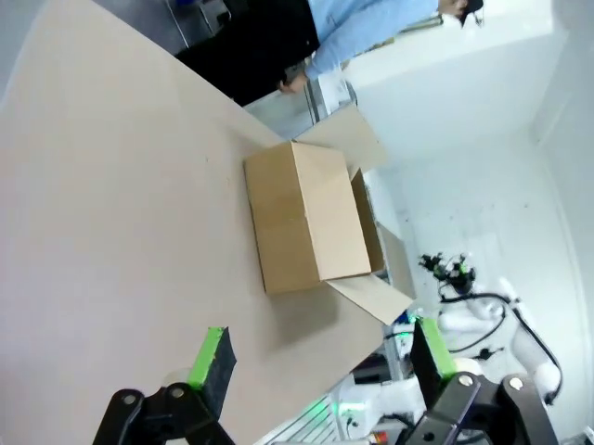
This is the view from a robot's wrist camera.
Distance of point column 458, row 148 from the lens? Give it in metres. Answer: roughly 3.281 meters
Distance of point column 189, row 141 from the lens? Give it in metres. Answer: roughly 0.464 meters
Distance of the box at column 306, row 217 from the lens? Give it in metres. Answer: roughly 0.531 meters
